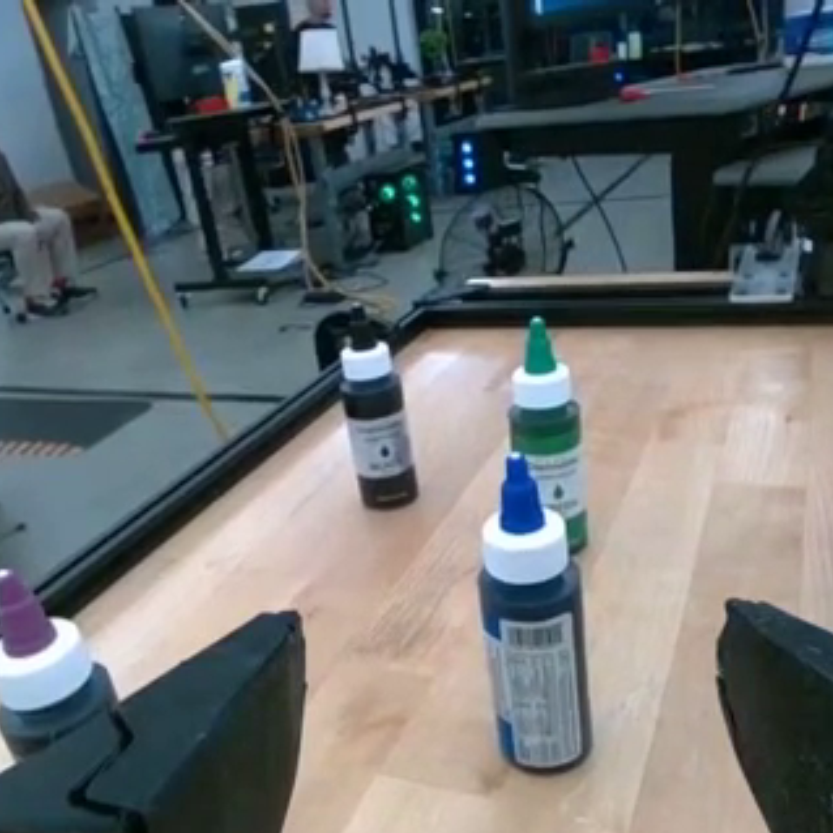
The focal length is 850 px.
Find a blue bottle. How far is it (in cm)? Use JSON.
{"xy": [528, 578], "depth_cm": 27.2}
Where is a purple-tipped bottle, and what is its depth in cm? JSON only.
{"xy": [50, 682], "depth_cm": 25.0}
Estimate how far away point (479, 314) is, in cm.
79.5
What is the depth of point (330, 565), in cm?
45.6
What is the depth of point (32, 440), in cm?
301.9
